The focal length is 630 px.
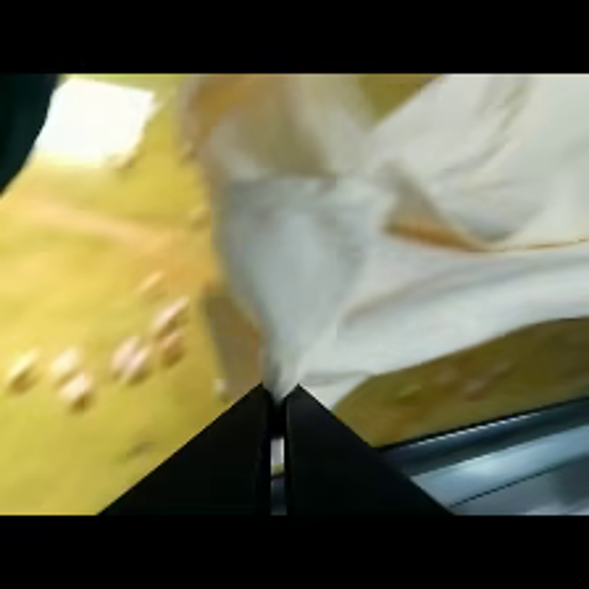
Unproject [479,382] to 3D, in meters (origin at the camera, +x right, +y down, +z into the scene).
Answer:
(0.214, 0.081, 0.657)

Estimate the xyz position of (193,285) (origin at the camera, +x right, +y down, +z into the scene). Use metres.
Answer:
(-0.059, -0.014, 0.460)

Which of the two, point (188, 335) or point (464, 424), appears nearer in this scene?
point (188, 335)

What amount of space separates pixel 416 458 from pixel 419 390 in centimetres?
6.7

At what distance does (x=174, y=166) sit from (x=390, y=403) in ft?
0.983

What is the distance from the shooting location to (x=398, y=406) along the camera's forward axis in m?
0.599

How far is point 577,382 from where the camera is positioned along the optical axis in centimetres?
74.6

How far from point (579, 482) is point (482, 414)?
205 mm

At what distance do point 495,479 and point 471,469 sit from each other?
0.044 m

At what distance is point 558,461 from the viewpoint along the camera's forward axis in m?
0.735

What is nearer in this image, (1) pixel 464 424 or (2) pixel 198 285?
(2) pixel 198 285

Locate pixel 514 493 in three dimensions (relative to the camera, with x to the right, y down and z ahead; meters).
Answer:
(0.264, 0.208, 0.695)

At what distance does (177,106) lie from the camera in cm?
44.6

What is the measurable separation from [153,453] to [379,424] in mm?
225

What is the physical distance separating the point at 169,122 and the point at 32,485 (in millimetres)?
268

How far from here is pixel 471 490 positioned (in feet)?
2.139

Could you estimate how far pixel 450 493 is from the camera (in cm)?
63.4

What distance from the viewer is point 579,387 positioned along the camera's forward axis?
0.752 m

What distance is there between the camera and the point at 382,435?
0.592 metres

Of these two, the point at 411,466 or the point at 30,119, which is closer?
the point at 30,119

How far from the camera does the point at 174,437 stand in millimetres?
471
